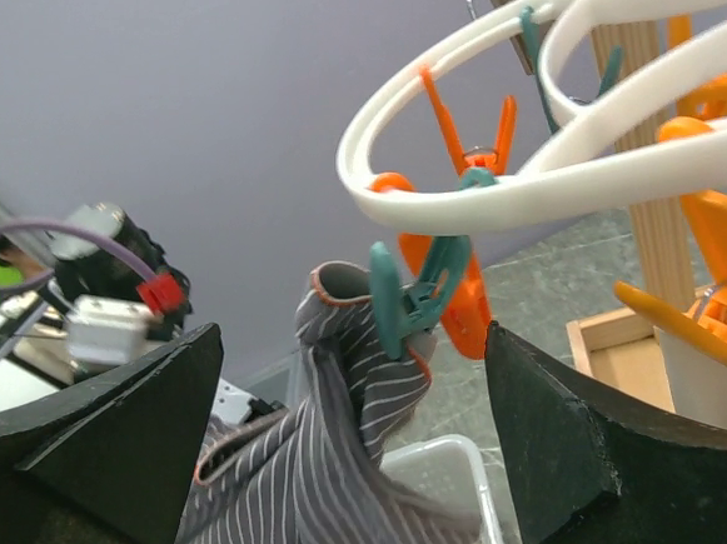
Input: the depth at the surface at column 612, row 226 in cm?
Output: 79.6 centimetres.
Input: is the surface at column 487, row 249 behind the surface at column 94, row 420 depth-wise
Return a boolean.
Output: True
Input: Depth to the surface at column 33, row 420, please. [cm]
Output: 7.5 centimetres.
Input: I'm trying to tell which is farther from the camera, the surface at column 583, row 71 or the surface at column 652, row 226.
Output: The surface at column 583, row 71.
